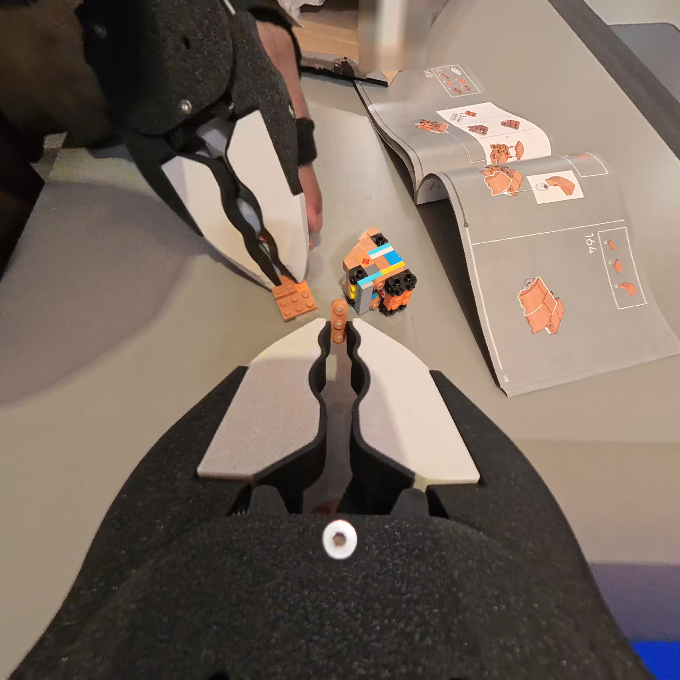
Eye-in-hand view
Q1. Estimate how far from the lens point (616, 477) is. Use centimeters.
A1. 15.8

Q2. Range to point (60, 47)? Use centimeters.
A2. 21.3

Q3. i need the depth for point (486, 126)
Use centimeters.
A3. 25.3

